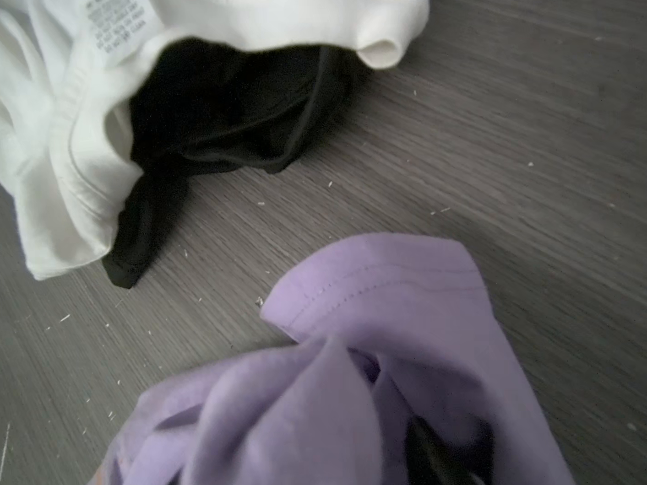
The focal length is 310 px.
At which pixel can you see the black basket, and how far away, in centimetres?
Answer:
No black basket in this image
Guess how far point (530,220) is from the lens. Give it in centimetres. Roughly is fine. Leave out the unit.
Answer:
13
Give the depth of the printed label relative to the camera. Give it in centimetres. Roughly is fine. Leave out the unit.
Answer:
11
